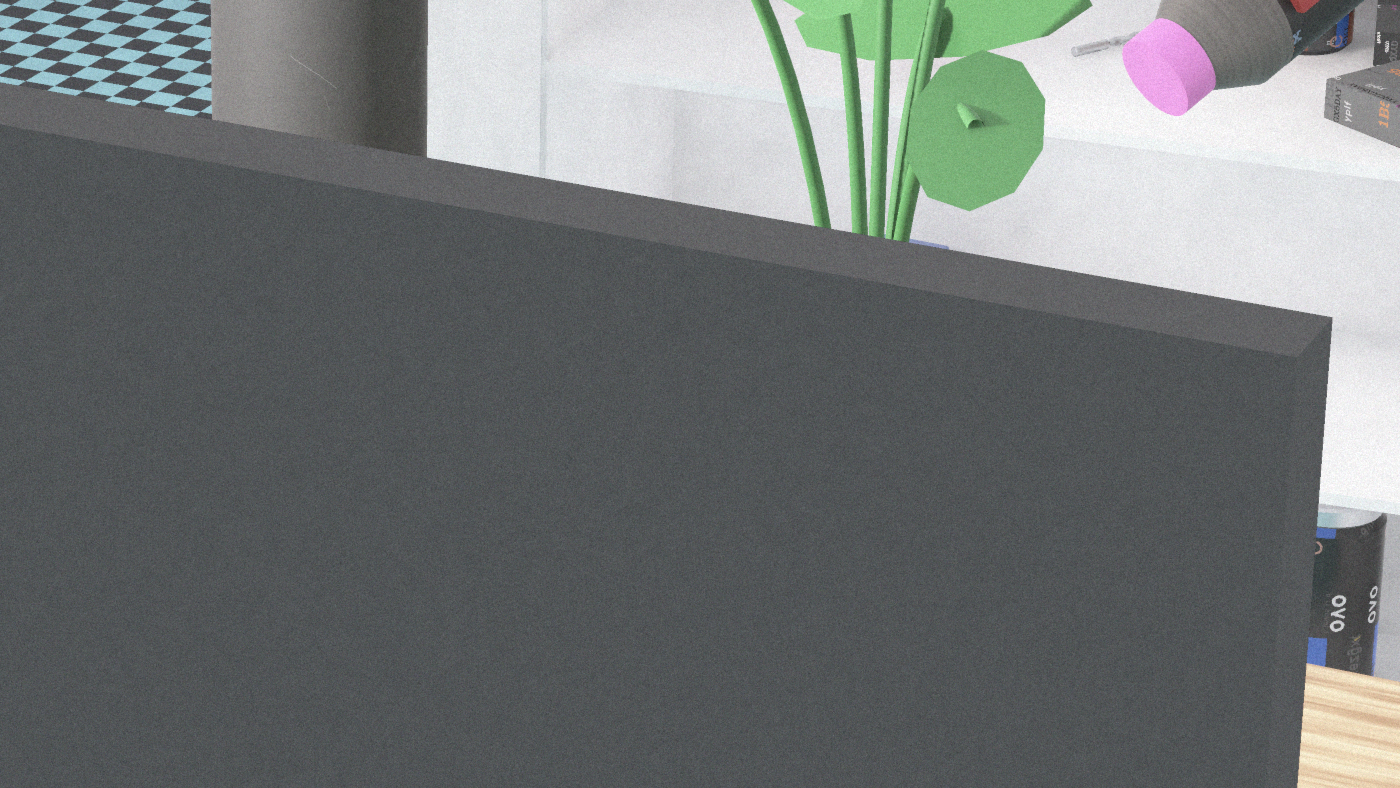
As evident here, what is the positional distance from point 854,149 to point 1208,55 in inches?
17.53

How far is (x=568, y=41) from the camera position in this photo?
360.3cm

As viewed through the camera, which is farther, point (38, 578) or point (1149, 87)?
point (1149, 87)

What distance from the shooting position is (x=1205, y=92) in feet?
5.71

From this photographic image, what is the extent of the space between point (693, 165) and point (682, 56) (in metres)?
0.31

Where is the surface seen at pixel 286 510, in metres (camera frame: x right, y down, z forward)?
(-0.076, 0.021, 0.981)

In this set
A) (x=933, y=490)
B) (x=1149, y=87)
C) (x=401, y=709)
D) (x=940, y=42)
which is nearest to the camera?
(x=933, y=490)

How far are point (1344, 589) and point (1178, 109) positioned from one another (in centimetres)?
199.9

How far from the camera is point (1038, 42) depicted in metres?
3.62

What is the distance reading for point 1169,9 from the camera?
1743 millimetres

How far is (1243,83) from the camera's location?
1750mm

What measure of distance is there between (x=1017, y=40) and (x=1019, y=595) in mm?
429

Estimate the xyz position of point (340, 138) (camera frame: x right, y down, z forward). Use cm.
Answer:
(-9.5, -6.8, 140.9)

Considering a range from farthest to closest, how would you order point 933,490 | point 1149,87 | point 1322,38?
point 1322,38 → point 1149,87 → point 933,490

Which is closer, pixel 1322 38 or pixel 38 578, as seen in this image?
pixel 38 578

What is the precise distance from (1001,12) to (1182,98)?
1.314ft

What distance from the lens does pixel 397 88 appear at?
1414 mm

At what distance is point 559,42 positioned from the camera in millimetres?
3584

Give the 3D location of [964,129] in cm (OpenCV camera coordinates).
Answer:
(6.0, -6.0, 120.7)

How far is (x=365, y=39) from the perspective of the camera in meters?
1.40

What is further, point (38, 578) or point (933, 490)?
point (38, 578)

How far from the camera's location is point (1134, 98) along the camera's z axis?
3524 mm

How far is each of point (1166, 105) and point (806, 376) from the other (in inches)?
33.02
